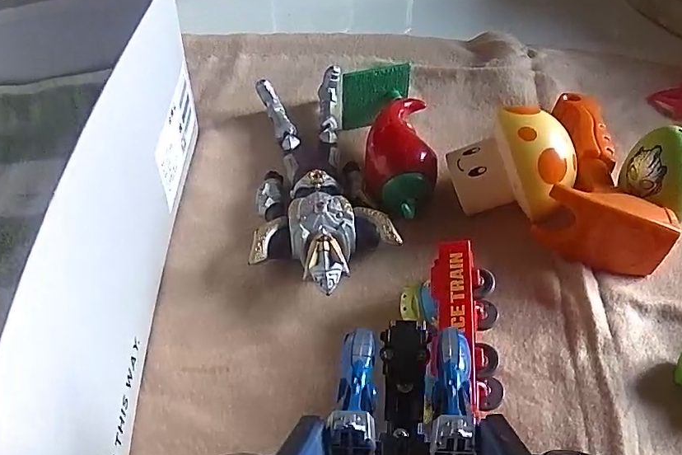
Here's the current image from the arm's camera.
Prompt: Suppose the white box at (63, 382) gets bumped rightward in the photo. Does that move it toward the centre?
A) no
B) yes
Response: B

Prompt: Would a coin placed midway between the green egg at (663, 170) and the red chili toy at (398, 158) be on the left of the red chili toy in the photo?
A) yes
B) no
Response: B

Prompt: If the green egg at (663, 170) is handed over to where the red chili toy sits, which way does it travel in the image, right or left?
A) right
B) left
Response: B

